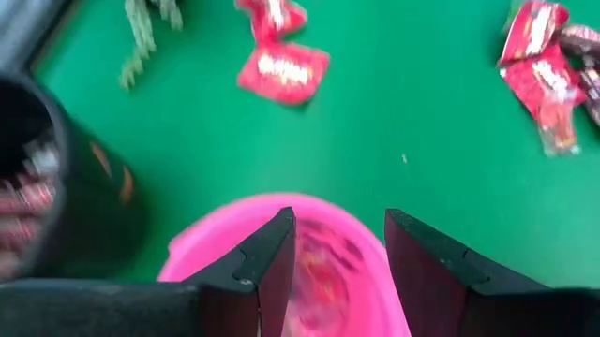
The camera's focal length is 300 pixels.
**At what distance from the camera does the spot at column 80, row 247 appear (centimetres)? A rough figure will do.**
18 cm

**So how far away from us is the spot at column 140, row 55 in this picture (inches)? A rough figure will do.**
14 in

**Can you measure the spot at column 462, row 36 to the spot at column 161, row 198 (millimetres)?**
390 mm

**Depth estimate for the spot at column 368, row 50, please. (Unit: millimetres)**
357 mm

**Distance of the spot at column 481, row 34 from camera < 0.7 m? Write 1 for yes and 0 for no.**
1

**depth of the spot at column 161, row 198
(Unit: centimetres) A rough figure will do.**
30 cm

